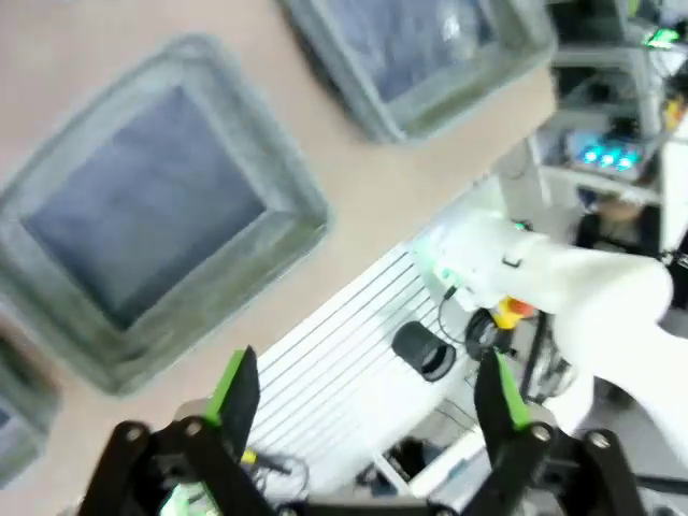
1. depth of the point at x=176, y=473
About 8.9cm from the camera.
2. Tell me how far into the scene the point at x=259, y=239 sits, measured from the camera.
Estimated at 39.7cm.
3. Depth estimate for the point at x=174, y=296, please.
37.6cm or so.
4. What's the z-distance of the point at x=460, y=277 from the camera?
The point at x=460, y=277 sits about 68.7cm away.
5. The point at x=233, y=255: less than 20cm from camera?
Nope.
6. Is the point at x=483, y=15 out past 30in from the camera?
Nope.
